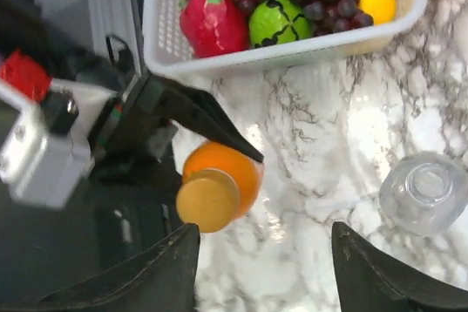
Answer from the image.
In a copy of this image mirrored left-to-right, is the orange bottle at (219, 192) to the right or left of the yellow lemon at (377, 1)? Right.
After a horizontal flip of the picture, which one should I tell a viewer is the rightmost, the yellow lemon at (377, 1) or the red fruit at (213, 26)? The red fruit.
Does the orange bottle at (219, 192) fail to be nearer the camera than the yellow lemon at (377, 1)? No.
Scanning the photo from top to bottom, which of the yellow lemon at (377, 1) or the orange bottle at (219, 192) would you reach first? The yellow lemon.
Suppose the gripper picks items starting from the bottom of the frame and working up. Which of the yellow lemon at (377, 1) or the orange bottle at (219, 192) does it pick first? The orange bottle.
